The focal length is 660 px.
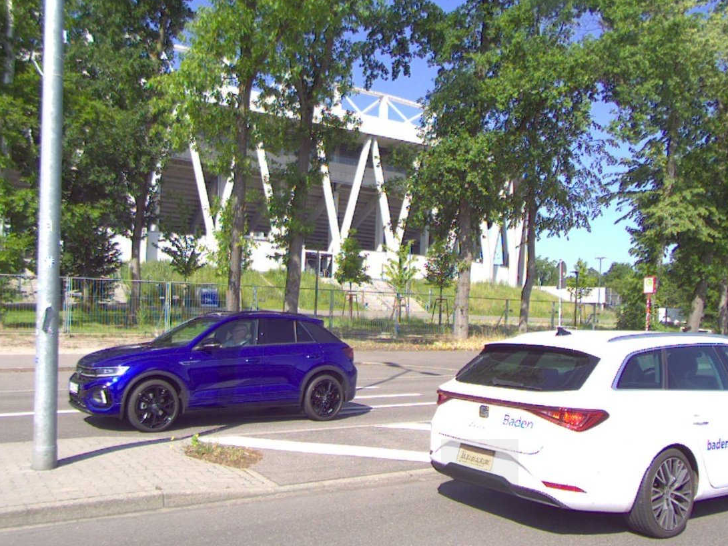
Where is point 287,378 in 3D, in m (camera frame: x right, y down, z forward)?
(-1.10, 1.44, 9.23)

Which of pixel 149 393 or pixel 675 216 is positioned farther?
pixel 675 216

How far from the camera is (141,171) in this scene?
93.1 ft

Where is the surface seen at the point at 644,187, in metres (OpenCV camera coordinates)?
(13.33, -3.89, 33.36)

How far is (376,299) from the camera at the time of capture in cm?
6926

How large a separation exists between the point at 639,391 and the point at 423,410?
176 centimetres

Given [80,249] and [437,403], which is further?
[80,249]

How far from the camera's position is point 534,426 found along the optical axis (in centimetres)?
422

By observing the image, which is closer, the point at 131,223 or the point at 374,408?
the point at 374,408

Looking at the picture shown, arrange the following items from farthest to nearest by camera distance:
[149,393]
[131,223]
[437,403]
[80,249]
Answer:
[80,249] → [131,223] → [149,393] → [437,403]

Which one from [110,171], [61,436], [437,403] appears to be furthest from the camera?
[110,171]

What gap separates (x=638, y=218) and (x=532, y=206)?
26.8 feet

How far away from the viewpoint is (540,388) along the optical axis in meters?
4.36

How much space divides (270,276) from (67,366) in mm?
53383

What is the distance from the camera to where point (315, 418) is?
9.39 meters

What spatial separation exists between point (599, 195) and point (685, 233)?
969cm

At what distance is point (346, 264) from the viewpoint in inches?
1594

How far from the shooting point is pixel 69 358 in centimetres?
1543

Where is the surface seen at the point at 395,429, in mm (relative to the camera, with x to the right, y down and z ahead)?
(200, 986, 4282)

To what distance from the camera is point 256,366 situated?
29.3 feet

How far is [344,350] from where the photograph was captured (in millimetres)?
9867

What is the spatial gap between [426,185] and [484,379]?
23.2 meters

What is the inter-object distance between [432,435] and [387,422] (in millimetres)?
377
